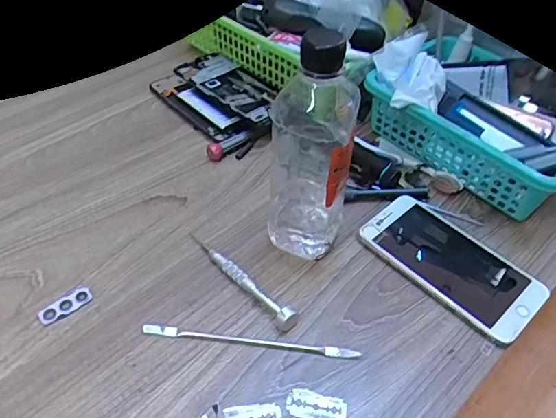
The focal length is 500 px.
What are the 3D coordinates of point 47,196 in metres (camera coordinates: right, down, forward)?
(-0.225, -0.012, 0.489)

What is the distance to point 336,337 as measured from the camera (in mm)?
394

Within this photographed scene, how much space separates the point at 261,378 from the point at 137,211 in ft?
0.675

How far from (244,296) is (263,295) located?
0.066 feet

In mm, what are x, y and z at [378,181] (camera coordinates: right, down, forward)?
(102, -28, 510)

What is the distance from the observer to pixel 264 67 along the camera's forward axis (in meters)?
0.591

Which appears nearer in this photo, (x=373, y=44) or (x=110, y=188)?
(x=110, y=188)

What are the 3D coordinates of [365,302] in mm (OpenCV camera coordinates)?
(74, 79, 421)

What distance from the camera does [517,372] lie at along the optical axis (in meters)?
1.204

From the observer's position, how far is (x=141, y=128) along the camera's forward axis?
56.7 cm

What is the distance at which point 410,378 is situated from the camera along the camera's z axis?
0.376 meters

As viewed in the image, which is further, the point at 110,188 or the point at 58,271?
the point at 110,188

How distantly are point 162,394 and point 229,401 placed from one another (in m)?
0.049

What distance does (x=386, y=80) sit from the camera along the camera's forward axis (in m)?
0.528

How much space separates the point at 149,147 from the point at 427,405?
372 millimetres

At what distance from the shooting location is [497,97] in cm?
55.0

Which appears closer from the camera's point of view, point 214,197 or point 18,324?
point 18,324

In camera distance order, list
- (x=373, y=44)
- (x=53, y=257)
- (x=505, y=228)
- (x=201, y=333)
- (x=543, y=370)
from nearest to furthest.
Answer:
(x=201, y=333) → (x=53, y=257) → (x=505, y=228) → (x=373, y=44) → (x=543, y=370)

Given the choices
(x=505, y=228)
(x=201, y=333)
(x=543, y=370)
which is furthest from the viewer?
(x=543, y=370)

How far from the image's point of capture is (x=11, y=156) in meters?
0.524

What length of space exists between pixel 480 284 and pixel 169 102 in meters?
0.598

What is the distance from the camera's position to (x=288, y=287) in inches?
16.88

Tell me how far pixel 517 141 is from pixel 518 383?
88.4 centimetres
